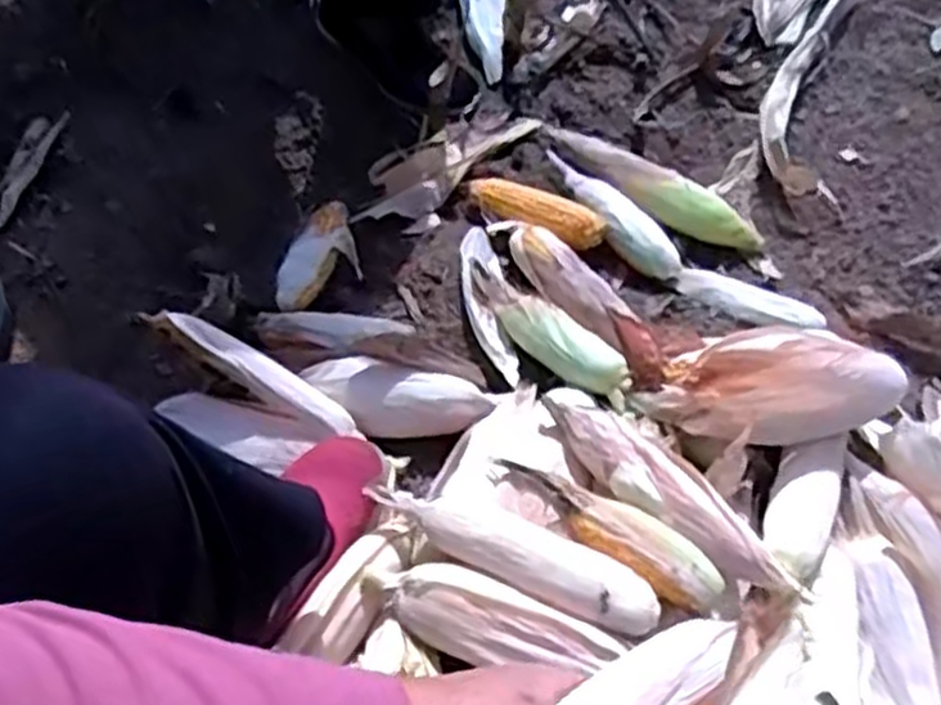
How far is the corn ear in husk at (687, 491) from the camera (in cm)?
81.2
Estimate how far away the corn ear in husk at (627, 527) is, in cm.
78.4
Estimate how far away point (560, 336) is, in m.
0.941
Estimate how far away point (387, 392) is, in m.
0.873
